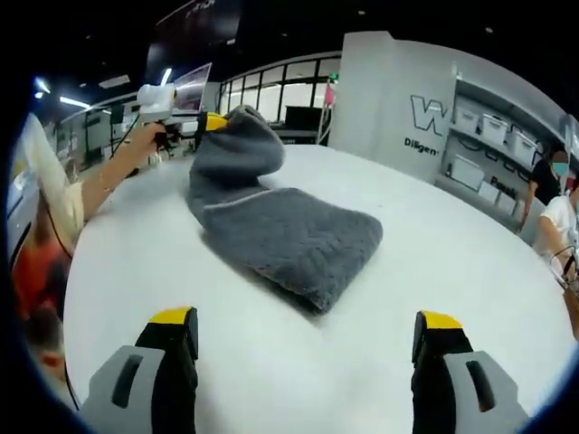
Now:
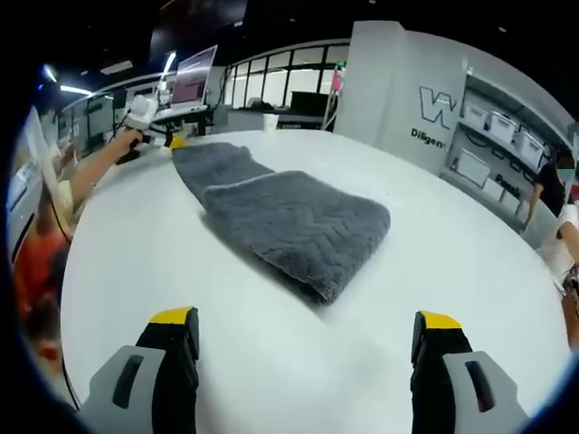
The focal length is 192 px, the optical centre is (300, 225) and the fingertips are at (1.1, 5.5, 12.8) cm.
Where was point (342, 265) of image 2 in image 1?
[335, 277]
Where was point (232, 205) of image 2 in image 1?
[230, 223]
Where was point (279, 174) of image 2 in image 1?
[273, 192]
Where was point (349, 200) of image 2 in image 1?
[342, 214]
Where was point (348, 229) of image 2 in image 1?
[341, 242]
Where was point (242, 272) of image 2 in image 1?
[240, 286]
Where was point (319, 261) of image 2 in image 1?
[314, 274]
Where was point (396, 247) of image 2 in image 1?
[390, 256]
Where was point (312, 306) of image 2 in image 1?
[308, 317]
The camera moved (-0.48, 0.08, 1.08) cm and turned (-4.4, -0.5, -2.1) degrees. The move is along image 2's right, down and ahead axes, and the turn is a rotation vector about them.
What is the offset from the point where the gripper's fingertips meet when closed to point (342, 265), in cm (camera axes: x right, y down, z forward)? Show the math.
Match in image 1: (335, 277)
Lens distortion: small
Corrected for the turn = (335, 277) rotated by (4.4, 0.5, 2.1) degrees = (334, 263)
Parallax in x = 334 - 342 = -8 px, too small to triangulate
Depth by eye ≈ 17.2 cm
Right of the camera ≈ 3.9 cm
Down from the camera ≈ 3.7 cm
From the fingertips = (right, down, depth) - fingertips = (3.9, 3.7, 17.2) - (1.1, 5.5, 12.8) = (2.8, -1.8, 4.4) cm
Would the fingertips close on that exact spot? no
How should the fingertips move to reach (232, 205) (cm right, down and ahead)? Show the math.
Match in image 1: (230, 223)
Lens distortion: small
Corrected for the turn = (230, 223) rotated by (4.4, 0.5, 2.1) degrees = (232, 206)
Parallax in y = 206 - 205 = 1 px, too small to triangulate
Depth by eye ≈ 23.1 cm
Right of the camera ≈ -8.6 cm
Down from the camera ≈ -2.5 cm
From the fingertips = (right, down, depth) - fingertips = (-8.6, -2.5, 23.1) - (1.1, 5.5, 12.8) = (-9.7, -8.0, 10.3) cm
Would the fingertips close on that exact spot? no
